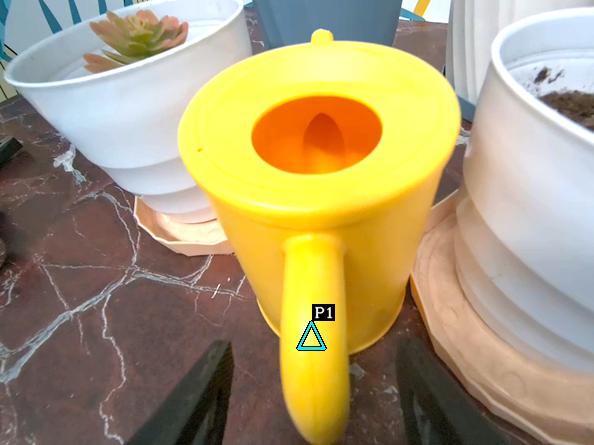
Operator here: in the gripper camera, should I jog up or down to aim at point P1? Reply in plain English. That's a move up.
